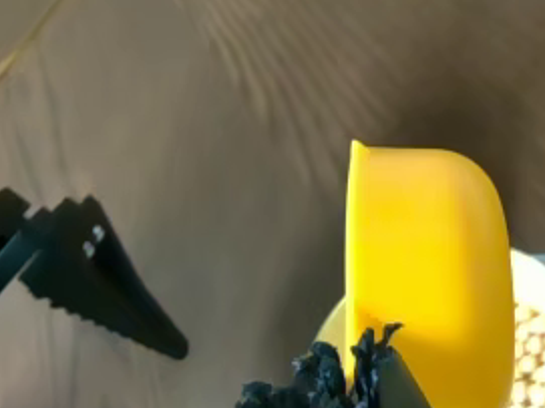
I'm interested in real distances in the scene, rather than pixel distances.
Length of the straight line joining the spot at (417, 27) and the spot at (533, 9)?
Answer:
approx. 7.7 centimeters
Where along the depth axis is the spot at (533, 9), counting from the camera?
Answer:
approx. 33.9 centimeters
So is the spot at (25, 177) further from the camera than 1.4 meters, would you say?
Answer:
no
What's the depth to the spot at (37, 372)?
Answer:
approx. 54.7 centimeters
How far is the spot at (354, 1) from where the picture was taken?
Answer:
approx. 44.9 centimeters
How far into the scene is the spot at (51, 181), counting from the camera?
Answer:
approx. 66.8 centimeters
